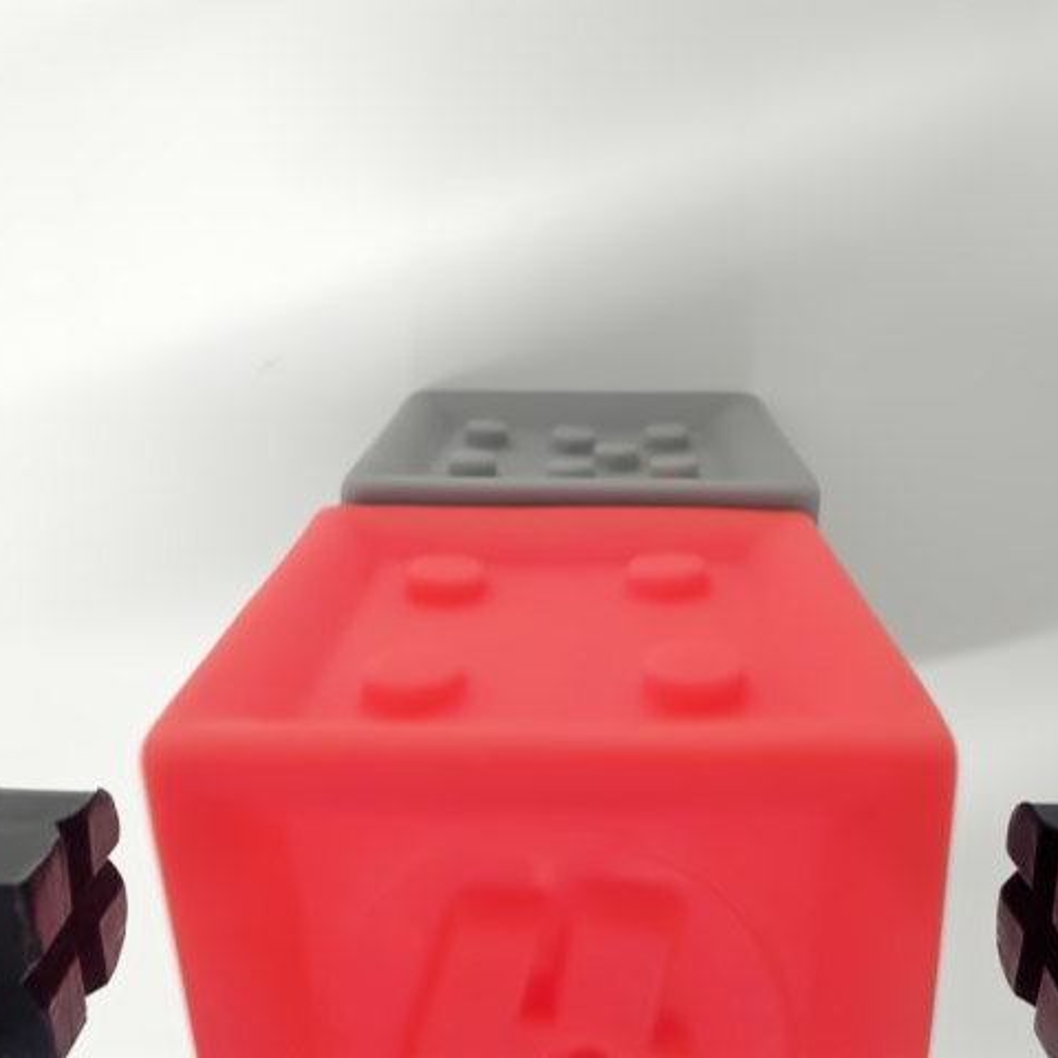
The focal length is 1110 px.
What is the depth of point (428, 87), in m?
0.162
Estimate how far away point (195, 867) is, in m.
0.075
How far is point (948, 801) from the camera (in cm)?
7.5
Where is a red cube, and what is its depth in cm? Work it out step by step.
Pixel: (516, 781)
Edge pixels: (148, 782), (953, 782)
Size in the image = 953 − 148 = 805 px
Real size ≈ 5.3 cm
Depth = focal length × real size ÷ size in the image = 1110 × 5.3 ÷ 805 = 7.3 cm
